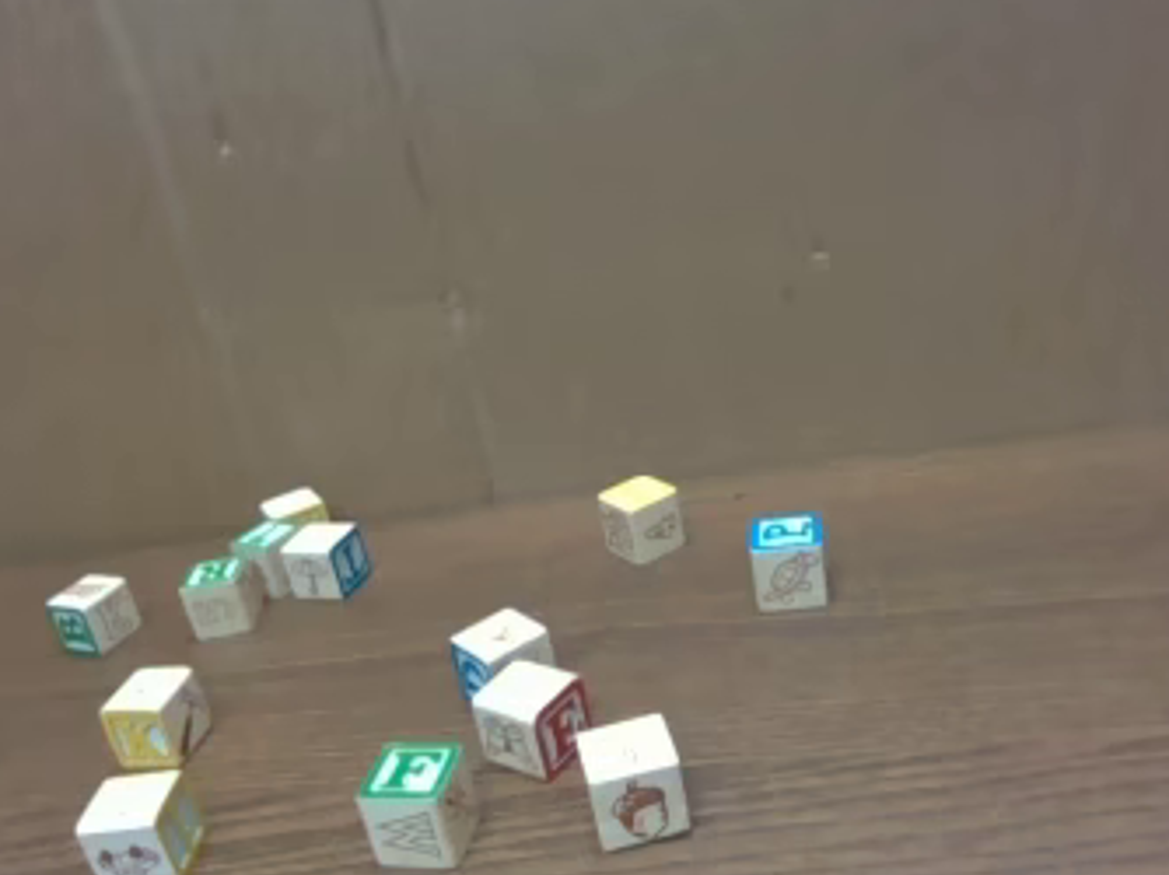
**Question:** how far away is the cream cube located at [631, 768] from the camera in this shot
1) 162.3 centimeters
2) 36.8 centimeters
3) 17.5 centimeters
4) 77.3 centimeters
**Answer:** 2

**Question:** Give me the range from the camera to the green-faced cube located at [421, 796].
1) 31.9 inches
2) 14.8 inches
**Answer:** 2

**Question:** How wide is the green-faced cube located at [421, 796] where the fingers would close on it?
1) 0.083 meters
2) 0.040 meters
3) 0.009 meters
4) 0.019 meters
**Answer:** 2

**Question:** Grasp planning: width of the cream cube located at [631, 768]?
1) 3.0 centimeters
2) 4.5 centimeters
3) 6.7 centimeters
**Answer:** 1

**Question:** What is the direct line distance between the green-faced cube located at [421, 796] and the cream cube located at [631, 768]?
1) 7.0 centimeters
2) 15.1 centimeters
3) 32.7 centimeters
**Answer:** 1

